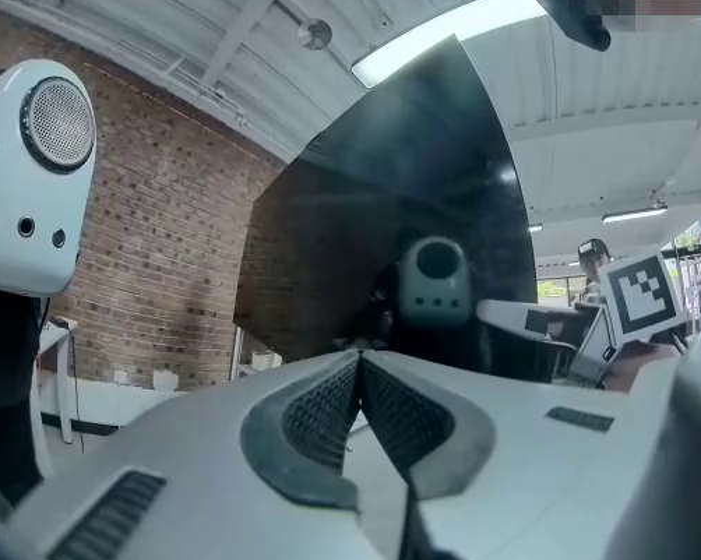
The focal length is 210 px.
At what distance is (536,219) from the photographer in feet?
8.482

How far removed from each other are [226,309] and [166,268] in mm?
529

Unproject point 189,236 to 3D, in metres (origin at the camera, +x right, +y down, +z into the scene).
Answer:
(-1.160, -0.279, 1.285)

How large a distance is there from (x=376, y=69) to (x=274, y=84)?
1014mm

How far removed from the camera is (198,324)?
1354 millimetres

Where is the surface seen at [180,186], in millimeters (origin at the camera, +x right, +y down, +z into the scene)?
(-1239, -638, 1195)

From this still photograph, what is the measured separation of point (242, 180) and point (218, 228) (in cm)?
46.8

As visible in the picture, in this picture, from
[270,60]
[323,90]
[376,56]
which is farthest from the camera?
[323,90]

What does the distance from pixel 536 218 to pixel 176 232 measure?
174.70 inches

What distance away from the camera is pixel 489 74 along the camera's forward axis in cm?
94.7

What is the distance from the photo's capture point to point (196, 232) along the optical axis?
1.321 meters

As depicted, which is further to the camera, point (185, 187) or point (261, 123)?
point (261, 123)

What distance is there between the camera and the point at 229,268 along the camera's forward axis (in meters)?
1.530

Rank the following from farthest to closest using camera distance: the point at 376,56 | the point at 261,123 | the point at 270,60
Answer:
the point at 261,123
the point at 270,60
the point at 376,56

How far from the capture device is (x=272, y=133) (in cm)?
158.2

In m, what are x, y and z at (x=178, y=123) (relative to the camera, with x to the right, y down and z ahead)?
(-1.345, -1.146, 1.081)

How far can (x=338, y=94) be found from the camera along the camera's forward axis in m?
1.378

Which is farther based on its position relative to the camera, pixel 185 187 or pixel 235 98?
pixel 235 98

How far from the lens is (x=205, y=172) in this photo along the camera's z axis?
4.337ft

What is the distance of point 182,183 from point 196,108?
69.2cm

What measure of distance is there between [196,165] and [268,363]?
5.148 feet

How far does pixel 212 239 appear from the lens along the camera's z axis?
142.2 centimetres

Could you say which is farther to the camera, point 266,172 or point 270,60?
point 266,172
